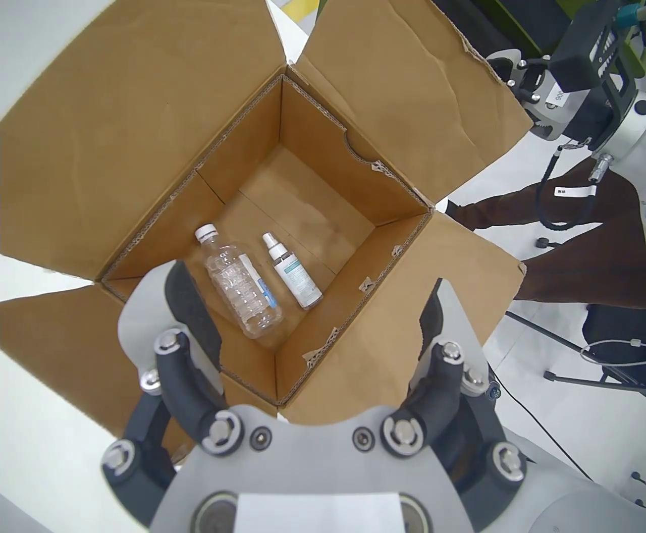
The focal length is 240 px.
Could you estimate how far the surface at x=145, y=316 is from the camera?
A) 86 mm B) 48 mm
A
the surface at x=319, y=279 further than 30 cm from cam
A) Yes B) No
A
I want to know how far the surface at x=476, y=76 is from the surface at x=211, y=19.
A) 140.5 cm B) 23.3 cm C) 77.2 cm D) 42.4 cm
B
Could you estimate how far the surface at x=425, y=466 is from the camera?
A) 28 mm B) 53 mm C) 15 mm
B
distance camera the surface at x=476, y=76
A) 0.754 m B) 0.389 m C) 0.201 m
C
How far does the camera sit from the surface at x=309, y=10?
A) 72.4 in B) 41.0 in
B
